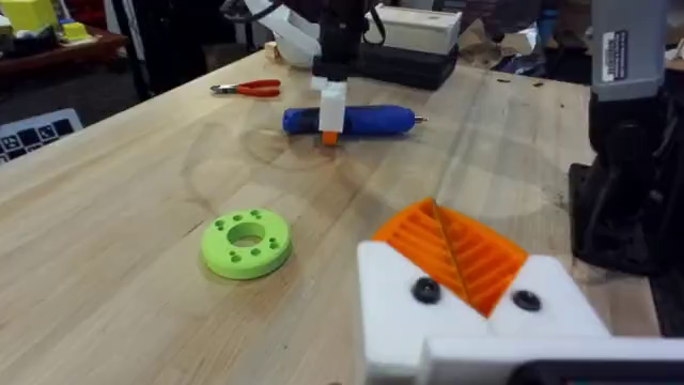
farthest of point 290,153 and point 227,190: point 290,153
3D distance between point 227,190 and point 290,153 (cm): 11.8
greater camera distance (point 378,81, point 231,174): point 378,81
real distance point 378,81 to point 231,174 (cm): 43.6
